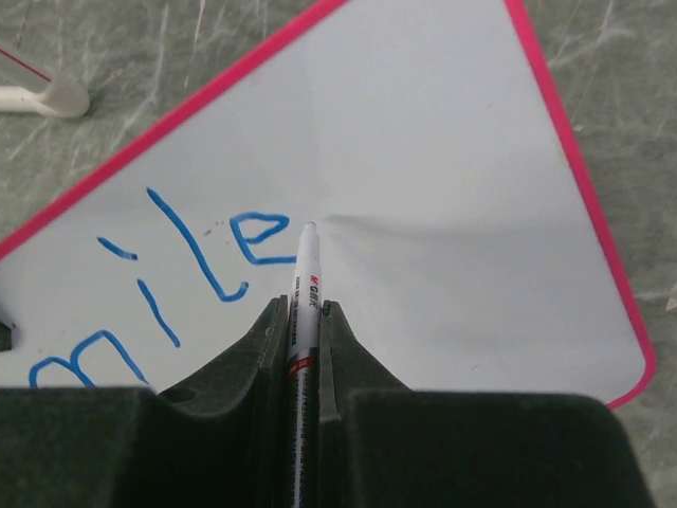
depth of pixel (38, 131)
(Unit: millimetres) 458
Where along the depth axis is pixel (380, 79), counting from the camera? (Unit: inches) 6.9
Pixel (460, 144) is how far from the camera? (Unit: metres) 0.189
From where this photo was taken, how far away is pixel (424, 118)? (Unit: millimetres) 183
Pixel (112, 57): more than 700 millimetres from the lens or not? No.
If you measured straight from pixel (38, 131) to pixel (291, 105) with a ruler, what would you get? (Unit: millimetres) 411
